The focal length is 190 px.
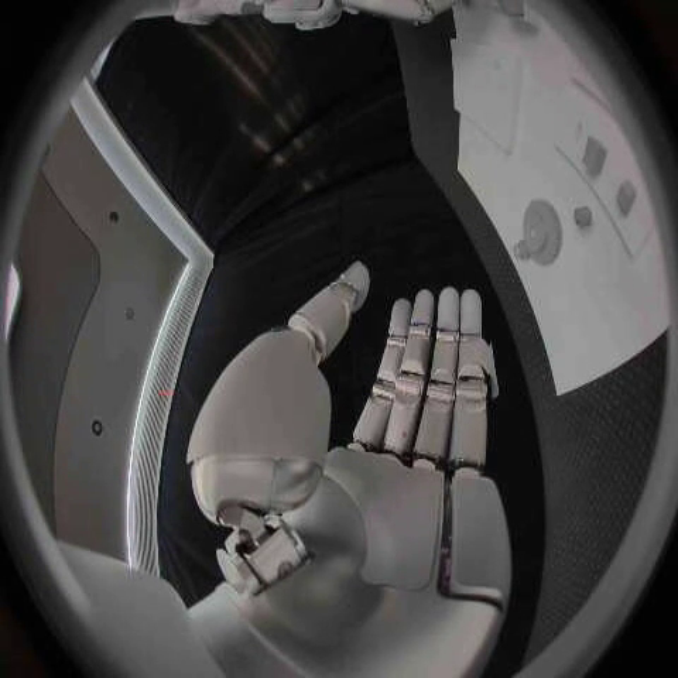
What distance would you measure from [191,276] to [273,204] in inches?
34.42

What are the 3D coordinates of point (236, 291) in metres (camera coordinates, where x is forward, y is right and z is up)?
(1.208, -0.732, 0.261)

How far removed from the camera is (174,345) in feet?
3.883

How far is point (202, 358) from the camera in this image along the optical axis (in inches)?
45.14

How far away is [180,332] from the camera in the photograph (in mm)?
1226

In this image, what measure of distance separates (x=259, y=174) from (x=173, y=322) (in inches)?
43.80

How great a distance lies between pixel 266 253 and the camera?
47.09 inches

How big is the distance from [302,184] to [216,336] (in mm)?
973

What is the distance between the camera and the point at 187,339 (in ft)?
4.202

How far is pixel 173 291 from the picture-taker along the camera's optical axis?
46.71 inches

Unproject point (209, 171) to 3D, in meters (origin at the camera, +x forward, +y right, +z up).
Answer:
(0.916, -0.877, 0.885)

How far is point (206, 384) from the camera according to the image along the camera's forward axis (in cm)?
105.1

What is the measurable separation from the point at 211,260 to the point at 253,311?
2.859 ft

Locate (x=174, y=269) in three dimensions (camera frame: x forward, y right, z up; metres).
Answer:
(1.182, -1.367, 0.454)

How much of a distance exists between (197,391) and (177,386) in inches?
12.77

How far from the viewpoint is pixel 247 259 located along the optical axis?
126.5 cm

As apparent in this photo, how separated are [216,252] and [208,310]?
1.633 feet

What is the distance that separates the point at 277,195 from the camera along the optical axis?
1092 mm

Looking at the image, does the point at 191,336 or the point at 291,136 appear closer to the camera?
the point at 291,136

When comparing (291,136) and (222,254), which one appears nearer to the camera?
(291,136)

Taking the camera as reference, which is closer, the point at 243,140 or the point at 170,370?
the point at 243,140
